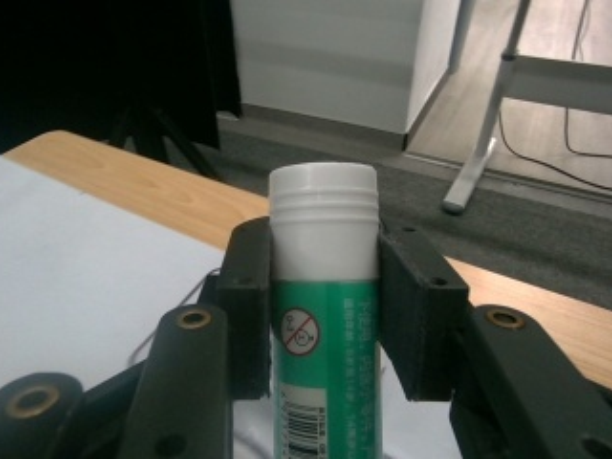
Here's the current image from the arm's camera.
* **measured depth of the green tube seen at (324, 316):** 8.6 cm
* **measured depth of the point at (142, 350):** 27.5 cm
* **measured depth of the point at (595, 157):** 162.0 cm
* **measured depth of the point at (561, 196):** 146.4 cm
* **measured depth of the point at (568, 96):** 135.8 cm
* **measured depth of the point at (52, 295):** 31.3 cm
